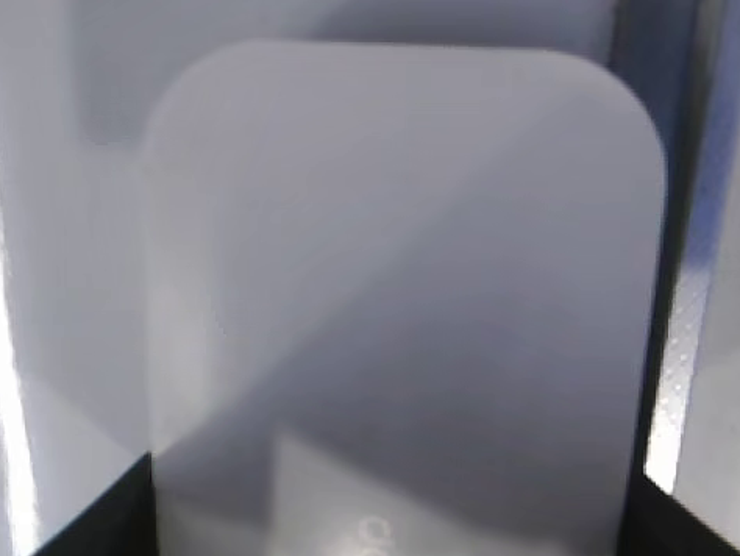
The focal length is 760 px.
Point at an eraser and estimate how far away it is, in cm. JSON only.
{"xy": [397, 300], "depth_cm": 8.8}
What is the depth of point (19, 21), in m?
0.127
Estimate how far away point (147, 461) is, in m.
0.108
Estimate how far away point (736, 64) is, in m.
0.114
